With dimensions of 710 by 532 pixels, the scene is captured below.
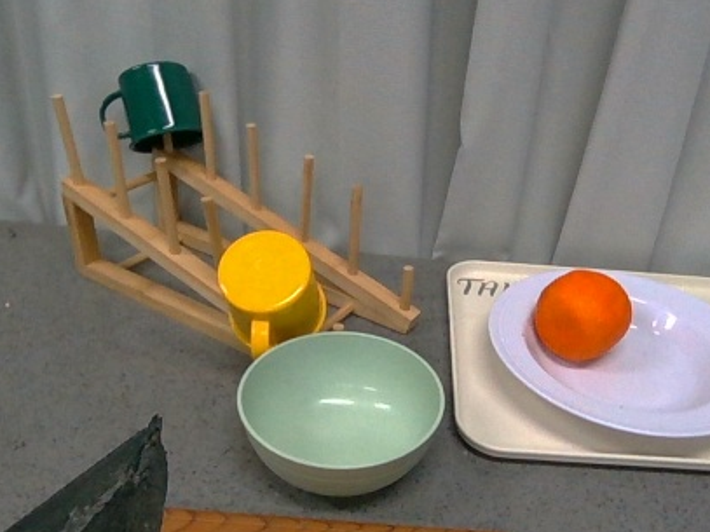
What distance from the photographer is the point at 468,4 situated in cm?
63.9

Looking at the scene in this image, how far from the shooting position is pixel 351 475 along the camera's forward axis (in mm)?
408

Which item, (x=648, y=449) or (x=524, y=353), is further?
(x=524, y=353)

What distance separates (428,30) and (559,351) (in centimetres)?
30.7

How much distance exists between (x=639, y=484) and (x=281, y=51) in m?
0.48

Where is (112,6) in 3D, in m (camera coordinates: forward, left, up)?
(0.675, 0.224, 0.239)

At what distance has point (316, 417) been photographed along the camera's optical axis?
507mm

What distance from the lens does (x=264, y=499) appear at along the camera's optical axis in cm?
44.4

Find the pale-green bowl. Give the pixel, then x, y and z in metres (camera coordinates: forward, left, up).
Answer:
[339, 409], at (0.514, 0.011, -0.107)

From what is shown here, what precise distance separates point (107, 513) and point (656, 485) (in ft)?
1.55

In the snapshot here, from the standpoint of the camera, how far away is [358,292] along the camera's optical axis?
0.64 meters

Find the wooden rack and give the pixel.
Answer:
[204,232]

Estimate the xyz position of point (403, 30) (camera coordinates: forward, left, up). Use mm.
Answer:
(637, -44, 208)

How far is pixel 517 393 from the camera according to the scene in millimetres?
552

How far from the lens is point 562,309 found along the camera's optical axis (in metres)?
0.56

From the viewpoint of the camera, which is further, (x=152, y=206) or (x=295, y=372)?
(x=152, y=206)

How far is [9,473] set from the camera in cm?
46.3

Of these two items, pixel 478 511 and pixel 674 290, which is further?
pixel 674 290

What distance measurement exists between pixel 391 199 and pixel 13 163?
0.41 meters

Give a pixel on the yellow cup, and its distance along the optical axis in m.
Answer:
(269,288), 0.500 m
